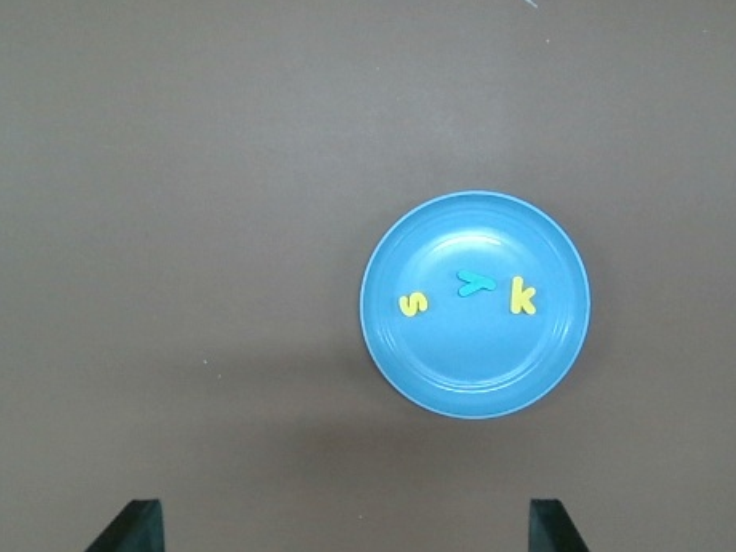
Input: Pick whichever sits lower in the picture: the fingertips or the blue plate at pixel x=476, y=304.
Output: the fingertips
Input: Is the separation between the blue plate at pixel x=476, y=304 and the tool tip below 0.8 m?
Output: yep
